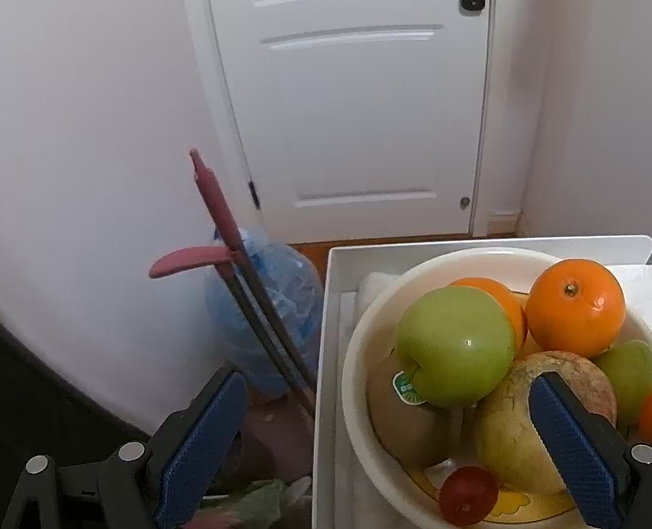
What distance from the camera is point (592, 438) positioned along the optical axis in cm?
6.6

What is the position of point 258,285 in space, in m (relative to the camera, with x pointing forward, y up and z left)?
(0.459, -0.025, 0.082)

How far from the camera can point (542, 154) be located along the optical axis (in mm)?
1008

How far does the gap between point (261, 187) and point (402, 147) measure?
1.579 feet

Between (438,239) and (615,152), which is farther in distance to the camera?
(438,239)

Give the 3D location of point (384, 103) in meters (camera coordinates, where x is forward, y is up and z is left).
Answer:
(1.019, 0.463, -0.155)

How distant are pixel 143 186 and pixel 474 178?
98.9cm

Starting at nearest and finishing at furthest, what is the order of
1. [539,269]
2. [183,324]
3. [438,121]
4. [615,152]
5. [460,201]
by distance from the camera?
[539,269] → [615,152] → [183,324] → [438,121] → [460,201]

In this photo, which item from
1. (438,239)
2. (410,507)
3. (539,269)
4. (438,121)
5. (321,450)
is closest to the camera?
(410,507)

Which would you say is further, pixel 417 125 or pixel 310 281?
pixel 417 125

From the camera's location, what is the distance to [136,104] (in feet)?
2.25

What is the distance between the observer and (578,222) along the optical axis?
2.714ft

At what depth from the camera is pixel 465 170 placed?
115.7 cm

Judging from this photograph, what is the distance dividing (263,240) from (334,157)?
0.46m

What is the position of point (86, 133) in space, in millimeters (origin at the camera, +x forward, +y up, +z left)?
(547, 224, 430)

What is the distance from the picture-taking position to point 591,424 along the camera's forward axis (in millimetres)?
70

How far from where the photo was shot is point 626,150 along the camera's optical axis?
1.879 feet

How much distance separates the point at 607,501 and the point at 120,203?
2.587 feet

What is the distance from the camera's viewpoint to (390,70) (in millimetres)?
941

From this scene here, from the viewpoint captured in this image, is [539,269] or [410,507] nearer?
[410,507]

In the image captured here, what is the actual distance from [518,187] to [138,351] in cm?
123.4

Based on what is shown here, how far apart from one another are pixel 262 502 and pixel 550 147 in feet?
3.76

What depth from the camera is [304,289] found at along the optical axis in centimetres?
82.0
